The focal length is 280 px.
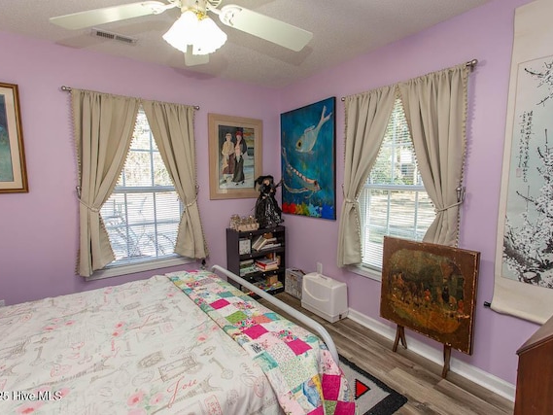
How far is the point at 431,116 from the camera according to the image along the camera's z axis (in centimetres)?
208

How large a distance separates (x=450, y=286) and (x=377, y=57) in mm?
1973

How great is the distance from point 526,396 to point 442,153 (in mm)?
1486

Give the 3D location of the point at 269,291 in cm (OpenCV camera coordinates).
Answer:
(-8, 102, 348)

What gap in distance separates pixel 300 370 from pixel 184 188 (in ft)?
7.37

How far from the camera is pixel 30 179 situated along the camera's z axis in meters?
2.37

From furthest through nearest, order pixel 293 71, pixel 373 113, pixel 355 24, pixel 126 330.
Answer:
pixel 293 71, pixel 373 113, pixel 355 24, pixel 126 330

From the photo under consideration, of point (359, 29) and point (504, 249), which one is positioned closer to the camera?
point (504, 249)

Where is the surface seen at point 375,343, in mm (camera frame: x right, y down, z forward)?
(867, 1186, 2459)

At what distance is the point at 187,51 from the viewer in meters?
1.64

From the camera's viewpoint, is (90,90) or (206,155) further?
(206,155)

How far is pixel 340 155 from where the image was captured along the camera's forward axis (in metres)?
2.90

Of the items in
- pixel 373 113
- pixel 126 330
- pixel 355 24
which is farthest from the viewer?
pixel 373 113

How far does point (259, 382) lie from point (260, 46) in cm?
244

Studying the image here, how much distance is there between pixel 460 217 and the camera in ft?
6.63

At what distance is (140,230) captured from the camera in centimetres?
293

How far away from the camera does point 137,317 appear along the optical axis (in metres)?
1.71

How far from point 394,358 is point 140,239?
2581 millimetres

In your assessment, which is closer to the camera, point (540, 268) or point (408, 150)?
point (540, 268)

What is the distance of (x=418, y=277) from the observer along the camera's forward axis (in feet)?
6.80

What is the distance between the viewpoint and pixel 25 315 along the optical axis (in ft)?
5.69

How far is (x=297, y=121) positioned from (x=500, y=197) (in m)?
2.16

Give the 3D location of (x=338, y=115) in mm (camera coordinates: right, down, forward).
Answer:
(634, -935, 2869)
